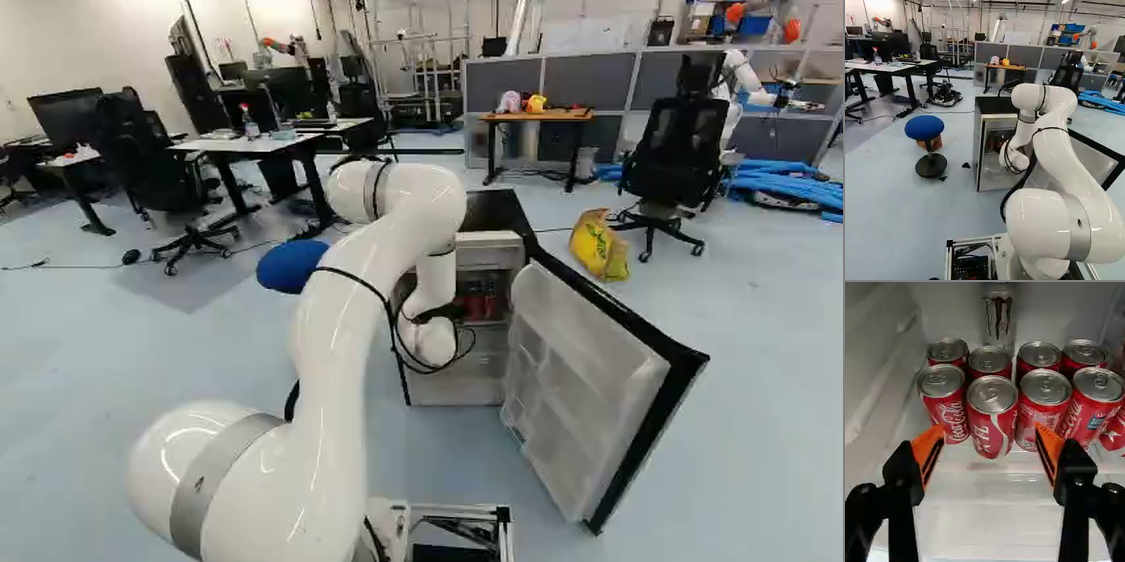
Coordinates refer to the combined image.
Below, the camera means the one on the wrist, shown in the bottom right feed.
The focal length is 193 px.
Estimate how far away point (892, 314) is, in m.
0.285
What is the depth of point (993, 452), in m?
0.235
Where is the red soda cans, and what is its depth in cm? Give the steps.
Position in the image: (983, 428)
Opposite edges: (967, 417), (1016, 417)
Apparent size = 1016 - 967 = 49 px
True size ≈ 5.0 cm
Distance from the camera = focal length × true size / apparent size = 193 × 5.0 / 49 = 19.7 cm
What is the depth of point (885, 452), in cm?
26.7
